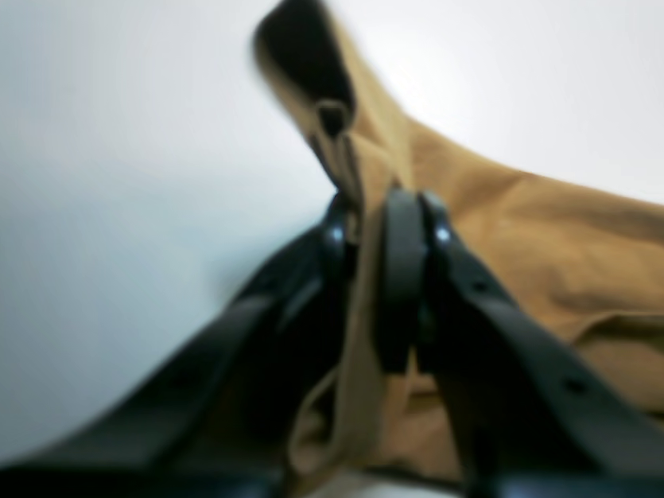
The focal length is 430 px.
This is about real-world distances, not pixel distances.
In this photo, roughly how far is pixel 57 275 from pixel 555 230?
0.776 feet

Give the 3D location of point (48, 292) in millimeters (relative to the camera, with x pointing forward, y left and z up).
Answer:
(217, 132, -20)

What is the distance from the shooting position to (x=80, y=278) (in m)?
0.218

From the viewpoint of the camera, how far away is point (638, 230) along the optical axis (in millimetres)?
190

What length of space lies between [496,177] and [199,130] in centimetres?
15.3

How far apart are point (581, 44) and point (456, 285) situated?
0.762ft

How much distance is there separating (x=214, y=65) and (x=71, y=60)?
76 millimetres

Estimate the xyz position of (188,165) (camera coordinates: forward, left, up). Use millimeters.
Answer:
(228, 72, 43)

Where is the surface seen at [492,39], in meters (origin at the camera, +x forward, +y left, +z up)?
(0.239, -0.092, 0.120)

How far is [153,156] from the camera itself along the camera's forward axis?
0.755ft

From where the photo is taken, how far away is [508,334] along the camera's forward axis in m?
0.069

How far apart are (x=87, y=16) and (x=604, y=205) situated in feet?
0.955

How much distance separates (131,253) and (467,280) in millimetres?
183

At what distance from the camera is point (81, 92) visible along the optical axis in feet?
0.788

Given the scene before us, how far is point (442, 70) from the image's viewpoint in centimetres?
23.5

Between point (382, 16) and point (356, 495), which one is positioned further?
point (382, 16)

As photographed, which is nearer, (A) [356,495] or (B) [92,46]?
(A) [356,495]

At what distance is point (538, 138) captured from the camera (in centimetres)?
22.5

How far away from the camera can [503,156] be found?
224 millimetres

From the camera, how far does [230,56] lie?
0.241 m
